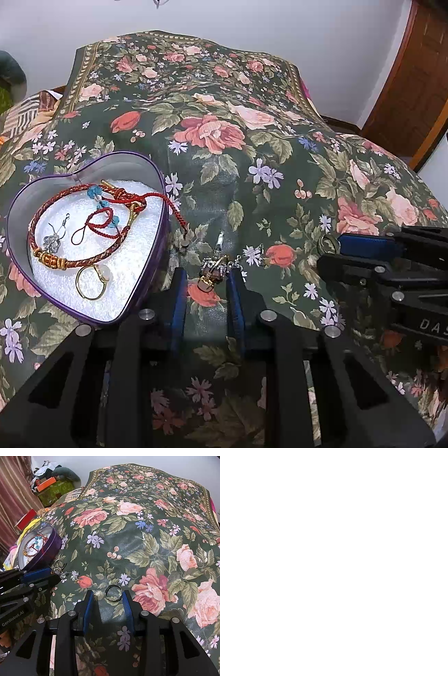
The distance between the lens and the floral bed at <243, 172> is one hundred fifty millimetres.
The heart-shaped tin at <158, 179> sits one hundred fifteen millimetres from the camera.
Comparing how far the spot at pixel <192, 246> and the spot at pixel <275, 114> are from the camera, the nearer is the spot at pixel <192, 246>.
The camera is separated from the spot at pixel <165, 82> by three hundred ninety-nine millimetres.
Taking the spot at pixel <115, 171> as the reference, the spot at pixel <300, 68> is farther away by one thousand one hundred four millimetres.
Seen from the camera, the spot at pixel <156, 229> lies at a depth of one hundred millimetres.
